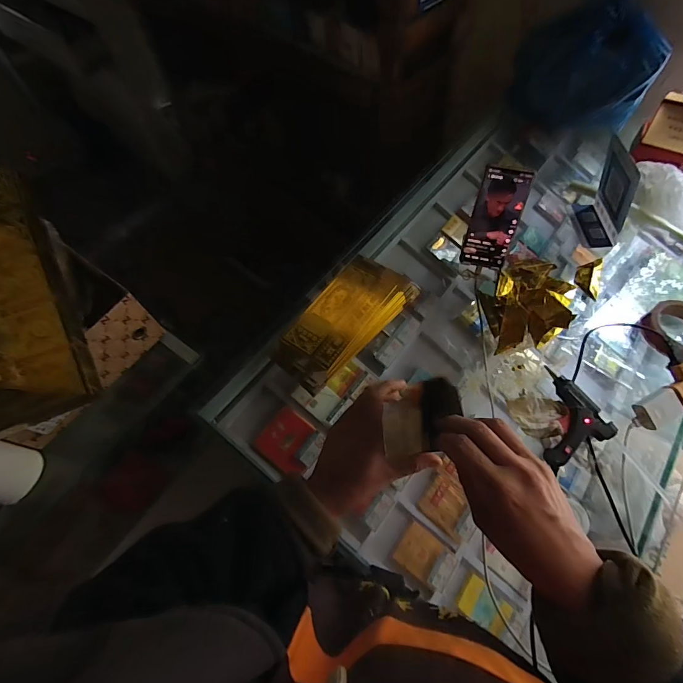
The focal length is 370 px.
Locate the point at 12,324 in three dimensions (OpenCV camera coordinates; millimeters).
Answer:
(-391, -21, 446)

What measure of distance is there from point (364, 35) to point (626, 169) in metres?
0.687

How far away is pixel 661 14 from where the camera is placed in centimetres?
74.1

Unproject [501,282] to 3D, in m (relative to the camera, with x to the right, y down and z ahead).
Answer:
(0.272, -0.099, 0.614)

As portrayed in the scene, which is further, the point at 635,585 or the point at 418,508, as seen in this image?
the point at 418,508

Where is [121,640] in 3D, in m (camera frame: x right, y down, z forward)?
(-0.135, 0.184, 0.232)

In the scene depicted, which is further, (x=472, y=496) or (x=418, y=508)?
(x=418, y=508)

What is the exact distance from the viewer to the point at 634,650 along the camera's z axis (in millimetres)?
238

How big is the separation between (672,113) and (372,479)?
92.5cm

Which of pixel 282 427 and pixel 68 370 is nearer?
pixel 68 370

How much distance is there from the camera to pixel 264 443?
0.589 m

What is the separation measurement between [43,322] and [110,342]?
123mm

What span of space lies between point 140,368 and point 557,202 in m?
1.033

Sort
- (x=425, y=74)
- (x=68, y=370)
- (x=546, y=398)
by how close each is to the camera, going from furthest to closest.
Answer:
(x=425, y=74) → (x=546, y=398) → (x=68, y=370)

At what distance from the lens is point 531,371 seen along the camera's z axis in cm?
57.2

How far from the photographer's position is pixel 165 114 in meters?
1.716

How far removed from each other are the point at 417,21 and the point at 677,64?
57.2 centimetres

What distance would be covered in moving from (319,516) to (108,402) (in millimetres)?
638

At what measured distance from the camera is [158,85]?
5.386 ft

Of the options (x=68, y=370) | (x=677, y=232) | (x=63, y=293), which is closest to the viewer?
(x=68, y=370)

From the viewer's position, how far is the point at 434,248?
741mm

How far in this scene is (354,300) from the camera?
60.9cm

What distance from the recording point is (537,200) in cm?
85.4
